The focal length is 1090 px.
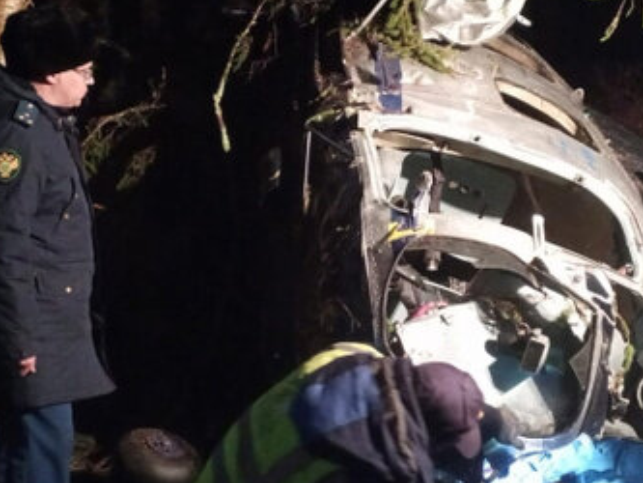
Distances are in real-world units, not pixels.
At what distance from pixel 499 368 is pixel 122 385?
6.40ft

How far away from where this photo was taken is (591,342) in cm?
476

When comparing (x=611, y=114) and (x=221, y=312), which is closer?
(x=221, y=312)

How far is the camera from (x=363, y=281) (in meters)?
4.51

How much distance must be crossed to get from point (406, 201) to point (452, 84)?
2.98ft

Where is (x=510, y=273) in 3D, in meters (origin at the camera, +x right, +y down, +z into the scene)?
(0.88, 0.15, 5.05)

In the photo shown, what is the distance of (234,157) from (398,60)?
140 cm

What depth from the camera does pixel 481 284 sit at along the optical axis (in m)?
5.10

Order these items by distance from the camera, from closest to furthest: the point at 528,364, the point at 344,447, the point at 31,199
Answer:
the point at 344,447 → the point at 31,199 → the point at 528,364

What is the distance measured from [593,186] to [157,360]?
7.94ft

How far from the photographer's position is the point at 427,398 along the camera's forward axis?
2.48 meters

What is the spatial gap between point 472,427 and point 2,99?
1855 mm

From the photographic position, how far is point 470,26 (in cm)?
540

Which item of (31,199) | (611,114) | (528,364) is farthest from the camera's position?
(611,114)

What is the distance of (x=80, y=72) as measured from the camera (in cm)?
364

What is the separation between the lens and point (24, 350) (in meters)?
3.43

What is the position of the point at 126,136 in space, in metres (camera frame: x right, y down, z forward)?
(-1.17, -0.63, 6.64)

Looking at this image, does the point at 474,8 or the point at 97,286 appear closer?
the point at 97,286

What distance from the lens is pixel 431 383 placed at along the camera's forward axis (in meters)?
2.49

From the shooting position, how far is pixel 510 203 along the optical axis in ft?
19.1

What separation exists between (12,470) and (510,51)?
378cm

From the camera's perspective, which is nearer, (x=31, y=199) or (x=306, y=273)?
(x=31, y=199)

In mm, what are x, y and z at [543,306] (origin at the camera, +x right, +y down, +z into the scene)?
(1015, 296, 4938)
